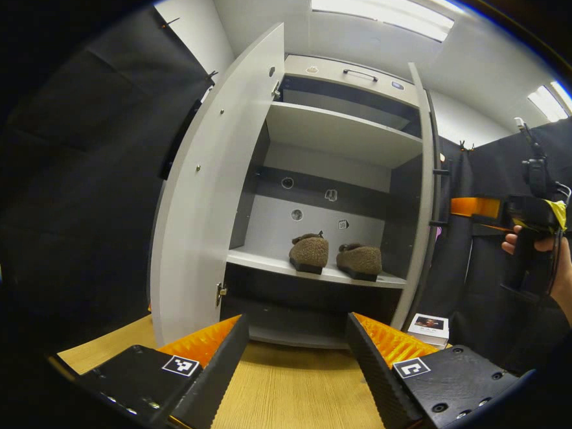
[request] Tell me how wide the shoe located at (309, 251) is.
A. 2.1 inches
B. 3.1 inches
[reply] B.
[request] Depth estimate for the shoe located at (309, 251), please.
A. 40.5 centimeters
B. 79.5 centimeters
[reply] A.
